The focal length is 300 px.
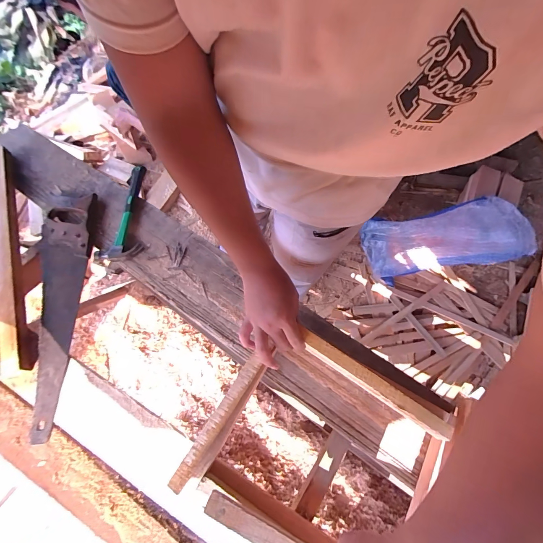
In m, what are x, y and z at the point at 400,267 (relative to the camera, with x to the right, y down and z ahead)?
(0.531, -0.018, 1.219)

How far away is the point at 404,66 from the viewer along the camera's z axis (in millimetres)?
201

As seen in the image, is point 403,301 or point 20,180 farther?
point 403,301

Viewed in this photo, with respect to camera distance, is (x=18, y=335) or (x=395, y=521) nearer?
(x=18, y=335)

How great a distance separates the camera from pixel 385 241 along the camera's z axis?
1299 mm

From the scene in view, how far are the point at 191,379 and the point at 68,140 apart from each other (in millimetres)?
1504

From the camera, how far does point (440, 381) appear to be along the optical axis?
1120 millimetres

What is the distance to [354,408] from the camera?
0.518m

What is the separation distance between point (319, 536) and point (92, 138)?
1935mm

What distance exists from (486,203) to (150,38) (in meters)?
1.337

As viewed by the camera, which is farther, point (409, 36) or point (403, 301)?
point (403, 301)

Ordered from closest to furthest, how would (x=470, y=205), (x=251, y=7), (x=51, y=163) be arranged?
(x=251, y=7)
(x=51, y=163)
(x=470, y=205)

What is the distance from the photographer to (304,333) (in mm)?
490

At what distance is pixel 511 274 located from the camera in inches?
51.42

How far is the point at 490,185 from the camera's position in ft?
4.148

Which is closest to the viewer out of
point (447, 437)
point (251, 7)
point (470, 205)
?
point (251, 7)

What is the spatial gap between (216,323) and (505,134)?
0.512 m

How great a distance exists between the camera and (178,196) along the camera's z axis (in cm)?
145.8

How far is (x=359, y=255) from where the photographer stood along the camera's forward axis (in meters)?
1.362

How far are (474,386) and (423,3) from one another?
1329mm

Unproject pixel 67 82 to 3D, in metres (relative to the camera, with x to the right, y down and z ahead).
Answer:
(-1.415, -1.313, 2.052)

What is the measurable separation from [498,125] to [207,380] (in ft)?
3.253

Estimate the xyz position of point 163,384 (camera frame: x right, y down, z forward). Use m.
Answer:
(-0.361, 0.378, 0.987)
